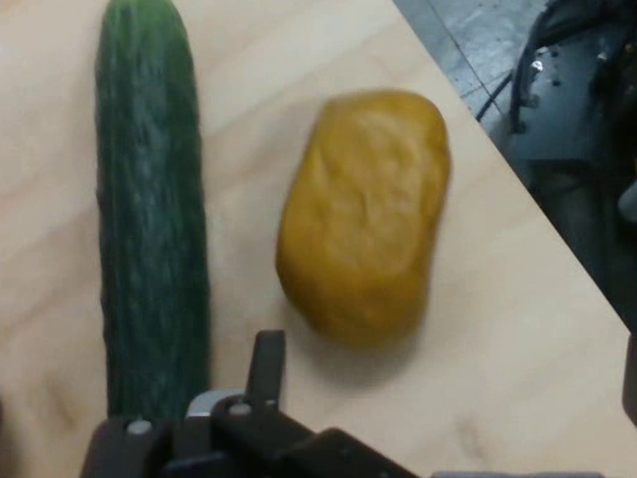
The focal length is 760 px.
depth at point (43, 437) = 12 in
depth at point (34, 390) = 12 in
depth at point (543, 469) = 11 in
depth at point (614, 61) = 28 in
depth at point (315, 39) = 12 in
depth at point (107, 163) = 11 in
